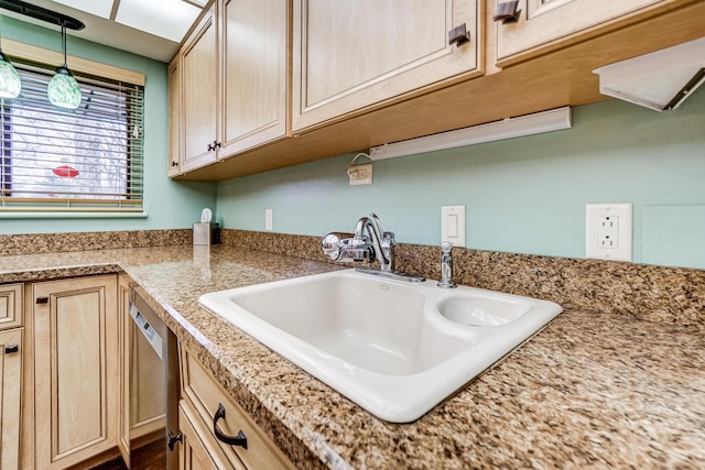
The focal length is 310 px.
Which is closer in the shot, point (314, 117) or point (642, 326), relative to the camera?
point (642, 326)

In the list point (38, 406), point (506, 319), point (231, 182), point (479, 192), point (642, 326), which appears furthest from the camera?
point (231, 182)

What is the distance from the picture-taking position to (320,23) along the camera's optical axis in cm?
81

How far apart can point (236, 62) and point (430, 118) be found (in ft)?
2.79

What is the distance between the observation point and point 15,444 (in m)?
1.14

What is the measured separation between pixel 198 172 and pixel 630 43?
5.81 feet

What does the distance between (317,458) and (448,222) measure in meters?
0.72

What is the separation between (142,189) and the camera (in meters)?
1.88

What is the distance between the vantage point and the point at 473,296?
0.73m

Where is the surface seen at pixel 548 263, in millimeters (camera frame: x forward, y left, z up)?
(703, -437, -64)

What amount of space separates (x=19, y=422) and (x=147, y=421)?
0.52 m

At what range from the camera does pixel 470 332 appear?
1.66 ft

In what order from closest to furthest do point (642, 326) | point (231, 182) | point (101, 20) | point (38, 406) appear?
point (642, 326) → point (38, 406) → point (101, 20) → point (231, 182)

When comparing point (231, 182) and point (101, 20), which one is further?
point (231, 182)

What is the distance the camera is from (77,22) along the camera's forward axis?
4.75 feet

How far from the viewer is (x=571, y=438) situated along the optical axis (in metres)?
0.27

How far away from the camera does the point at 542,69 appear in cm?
52

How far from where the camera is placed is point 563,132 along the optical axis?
70 centimetres

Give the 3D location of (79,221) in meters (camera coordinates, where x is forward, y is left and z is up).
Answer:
(1.67, 1.45, 0.07)

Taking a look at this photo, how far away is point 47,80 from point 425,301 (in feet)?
6.89

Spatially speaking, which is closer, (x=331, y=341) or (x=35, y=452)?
(x=331, y=341)

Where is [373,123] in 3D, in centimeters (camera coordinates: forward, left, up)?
(81, -6, 29)

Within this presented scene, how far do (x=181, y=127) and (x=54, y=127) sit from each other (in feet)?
1.95
